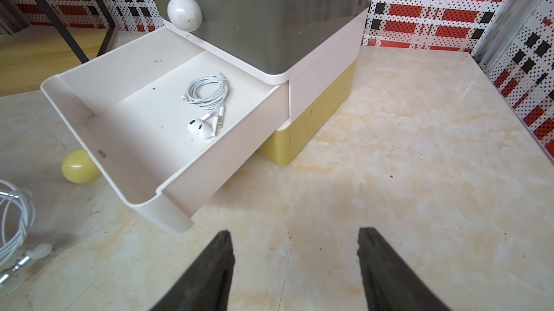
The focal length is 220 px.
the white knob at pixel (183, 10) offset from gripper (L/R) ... left: 3.9 inches
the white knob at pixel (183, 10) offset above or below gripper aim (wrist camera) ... up: 3.4 inches
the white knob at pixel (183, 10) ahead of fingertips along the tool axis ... 6.0 inches
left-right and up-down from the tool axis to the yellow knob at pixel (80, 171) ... left: 7.2 inches, down: 1.1 inches
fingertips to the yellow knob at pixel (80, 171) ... 8.0 inches
